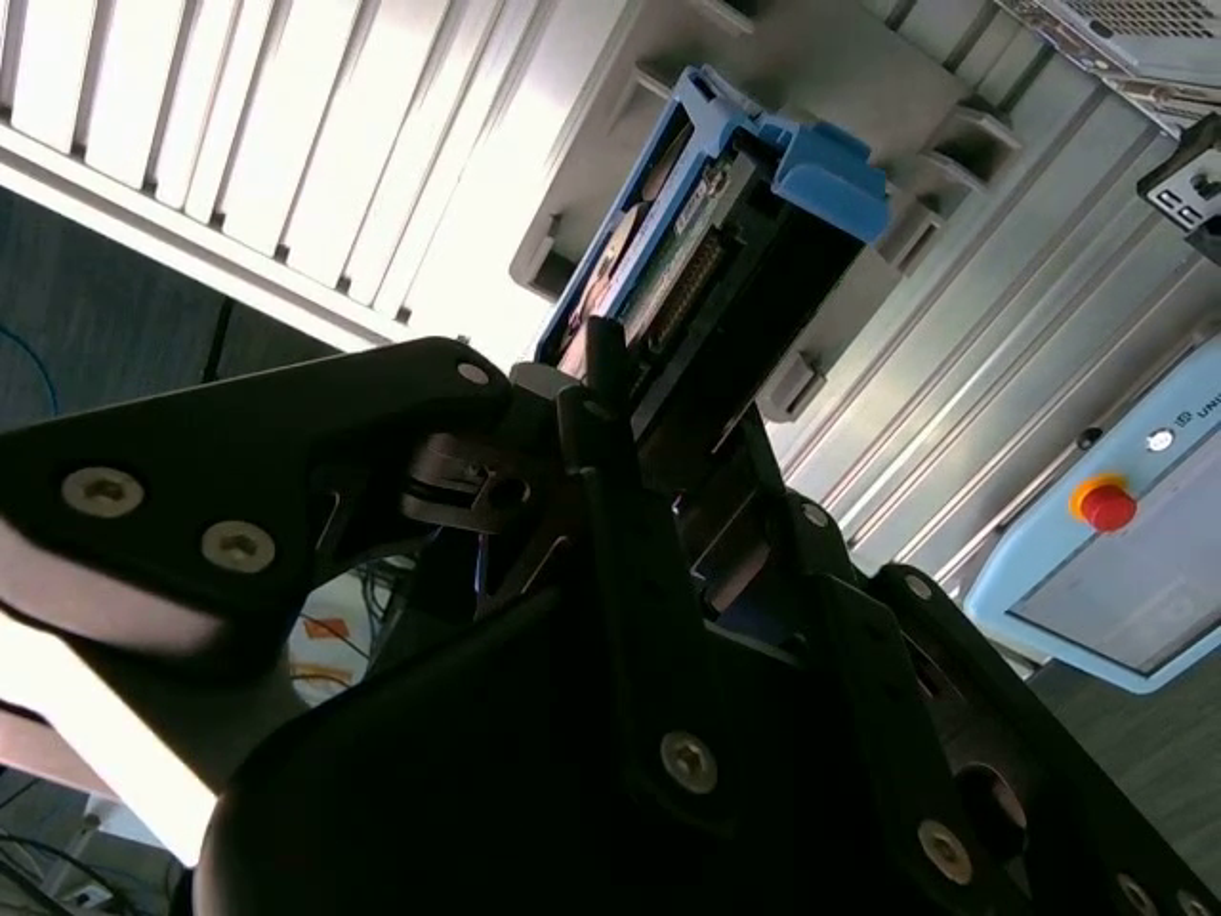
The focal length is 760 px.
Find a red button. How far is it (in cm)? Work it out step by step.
Position in the image: (1097, 504)
Opposite edges: (1090, 490), (1124, 524)
Size in the image = sqrt((1124 - 1090)^2 + (524 - 490)^2) = 48 px
True size: about 2.9 cm
Depth = focal length * true size / size in the image = 760 * 2.9 / 48 = 45.9 cm
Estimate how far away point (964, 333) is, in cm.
47.4
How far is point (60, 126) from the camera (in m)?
0.418
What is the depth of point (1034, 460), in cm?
52.2
